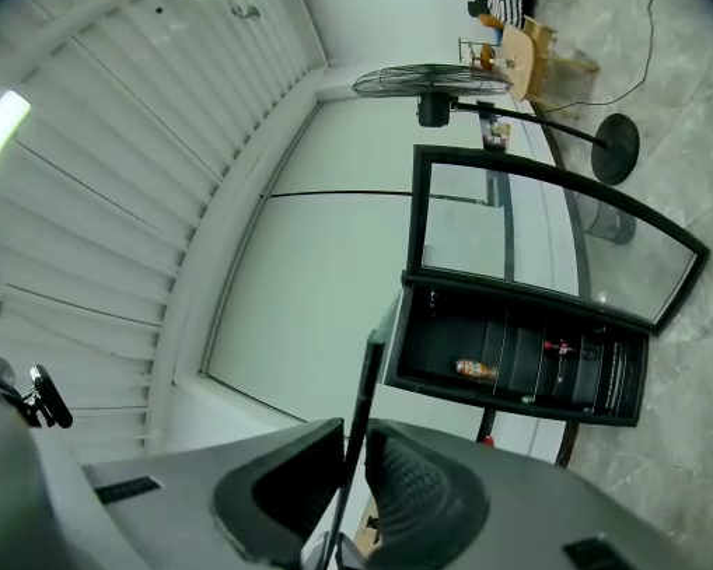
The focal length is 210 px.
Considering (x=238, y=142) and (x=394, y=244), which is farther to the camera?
(x=238, y=142)

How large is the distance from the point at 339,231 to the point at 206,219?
1.153 m

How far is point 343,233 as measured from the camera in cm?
144.9

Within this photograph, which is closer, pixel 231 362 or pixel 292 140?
pixel 231 362

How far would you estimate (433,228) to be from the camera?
0.566m

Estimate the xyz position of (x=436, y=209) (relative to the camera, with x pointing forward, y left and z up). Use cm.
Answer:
(53.9, -21.2, 20.6)

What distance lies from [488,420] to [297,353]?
3.920 feet

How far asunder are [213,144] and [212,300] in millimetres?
1328

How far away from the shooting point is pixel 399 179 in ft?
4.871

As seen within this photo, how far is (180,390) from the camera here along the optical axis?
1.216 metres

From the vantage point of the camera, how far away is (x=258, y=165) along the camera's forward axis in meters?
1.714

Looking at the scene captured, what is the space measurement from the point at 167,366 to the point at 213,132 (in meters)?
1.922

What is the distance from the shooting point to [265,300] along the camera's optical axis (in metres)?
1.446

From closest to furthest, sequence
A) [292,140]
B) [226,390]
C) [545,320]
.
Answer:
[545,320] → [226,390] → [292,140]

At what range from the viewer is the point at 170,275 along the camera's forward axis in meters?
1.347

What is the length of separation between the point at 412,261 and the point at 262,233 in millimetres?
1473

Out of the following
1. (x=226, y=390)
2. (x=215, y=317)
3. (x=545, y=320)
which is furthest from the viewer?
(x=215, y=317)

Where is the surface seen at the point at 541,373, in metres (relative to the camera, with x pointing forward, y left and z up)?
(0.657, -0.768, -0.346)

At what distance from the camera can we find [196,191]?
1454 mm

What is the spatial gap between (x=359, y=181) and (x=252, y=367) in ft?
5.160

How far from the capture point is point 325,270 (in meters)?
1.388

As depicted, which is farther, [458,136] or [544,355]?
[458,136]

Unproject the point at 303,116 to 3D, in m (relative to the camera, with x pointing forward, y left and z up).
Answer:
(2.071, 0.598, 1.911)
